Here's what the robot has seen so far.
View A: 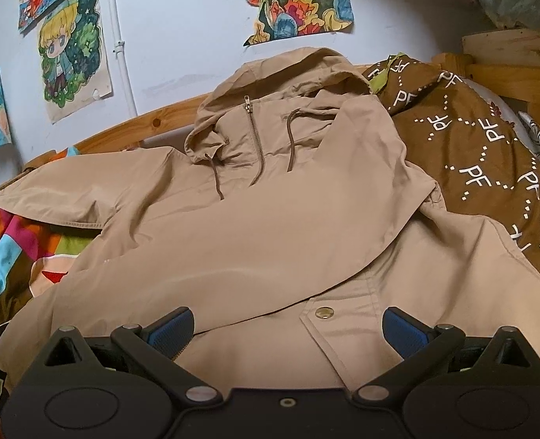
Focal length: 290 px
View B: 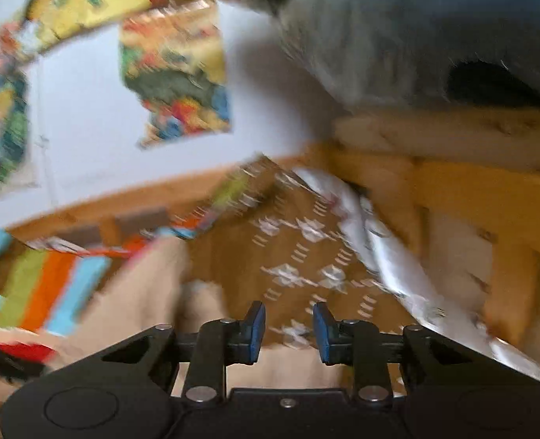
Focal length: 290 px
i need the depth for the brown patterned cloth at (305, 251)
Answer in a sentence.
The brown patterned cloth at (305, 251) sits about 38.5 cm away.

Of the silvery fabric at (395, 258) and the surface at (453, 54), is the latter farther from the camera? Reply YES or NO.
NO

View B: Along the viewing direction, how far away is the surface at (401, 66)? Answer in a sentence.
That's 24.0 cm.

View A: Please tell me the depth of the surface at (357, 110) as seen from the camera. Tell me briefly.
Depth: 37.3 cm.

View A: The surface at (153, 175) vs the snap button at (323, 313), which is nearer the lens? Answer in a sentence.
The snap button at (323, 313) is closest.

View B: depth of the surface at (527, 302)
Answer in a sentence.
It's about 16.7 cm away.

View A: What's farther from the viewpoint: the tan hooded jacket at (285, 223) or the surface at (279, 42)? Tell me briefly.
The surface at (279, 42), by depth.

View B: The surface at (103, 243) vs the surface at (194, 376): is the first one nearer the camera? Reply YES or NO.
NO

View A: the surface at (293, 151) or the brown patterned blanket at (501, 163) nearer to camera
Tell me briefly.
Should be the brown patterned blanket at (501, 163).

